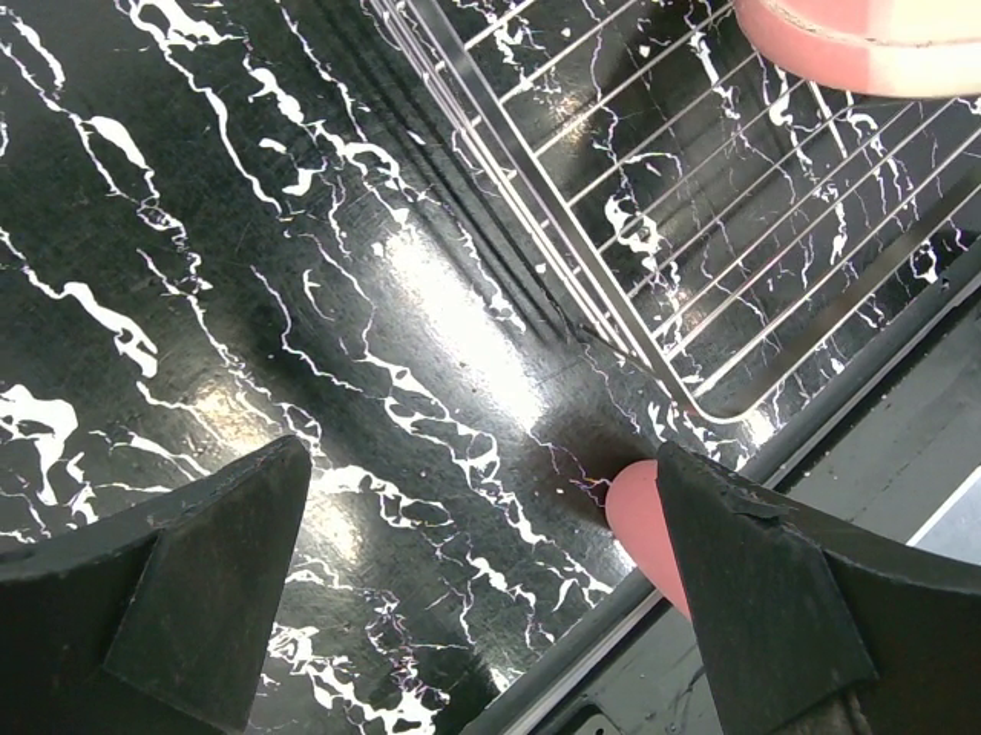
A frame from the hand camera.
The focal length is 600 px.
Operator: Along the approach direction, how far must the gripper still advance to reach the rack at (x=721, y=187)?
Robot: 24.2 centimeters.
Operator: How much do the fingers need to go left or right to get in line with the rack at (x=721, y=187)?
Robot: Right: 14.1 centimeters.
